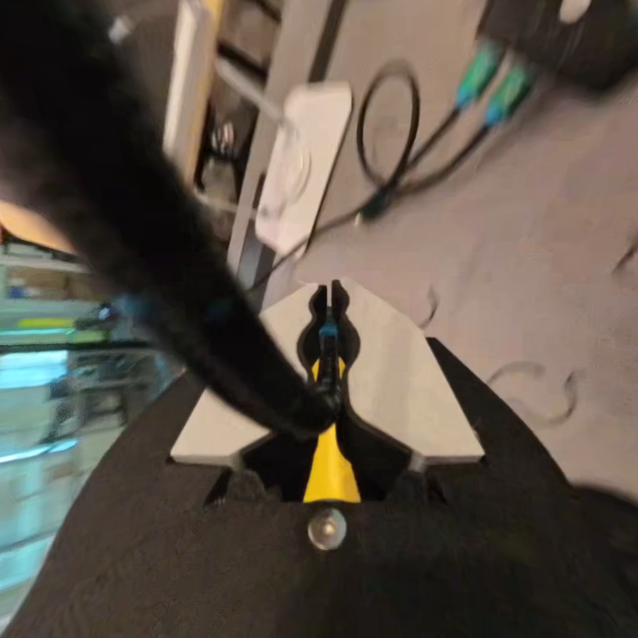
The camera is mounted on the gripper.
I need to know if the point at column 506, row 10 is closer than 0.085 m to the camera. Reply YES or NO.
NO.
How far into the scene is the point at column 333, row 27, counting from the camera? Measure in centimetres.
40.3 cm.
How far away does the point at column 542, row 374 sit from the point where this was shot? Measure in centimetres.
21.0 cm.
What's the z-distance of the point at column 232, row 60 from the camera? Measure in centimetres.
163.6 cm.
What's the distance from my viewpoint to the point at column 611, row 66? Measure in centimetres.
16.9 cm.
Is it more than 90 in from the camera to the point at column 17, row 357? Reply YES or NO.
YES.
